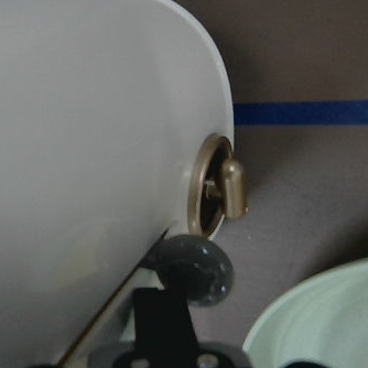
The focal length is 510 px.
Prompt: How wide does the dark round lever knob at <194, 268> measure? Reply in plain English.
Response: Width-wise, the dark round lever knob at <194, 268> comes in at 2.6 cm.

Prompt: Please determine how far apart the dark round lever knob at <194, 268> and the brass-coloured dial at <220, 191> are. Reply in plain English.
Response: Taking depth into account, the dark round lever knob at <194, 268> and the brass-coloured dial at <220, 191> are 4.0 cm apart.

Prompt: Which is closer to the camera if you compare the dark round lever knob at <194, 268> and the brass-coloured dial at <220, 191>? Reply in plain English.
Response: Of the dark round lever knob at <194, 268> and the brass-coloured dial at <220, 191>, the camera is closer to the dark round lever knob.

